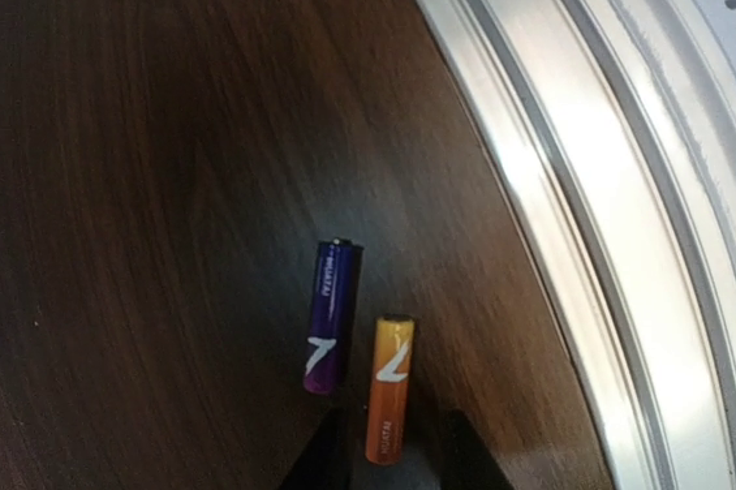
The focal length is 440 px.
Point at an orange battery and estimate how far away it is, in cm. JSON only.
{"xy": [388, 407], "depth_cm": 11.1}
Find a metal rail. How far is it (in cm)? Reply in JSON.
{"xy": [589, 200], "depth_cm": 11.7}
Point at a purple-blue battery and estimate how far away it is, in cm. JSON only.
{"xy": [327, 316], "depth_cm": 11.6}
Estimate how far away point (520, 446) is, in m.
0.113
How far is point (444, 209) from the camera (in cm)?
12.3
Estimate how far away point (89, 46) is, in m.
0.150
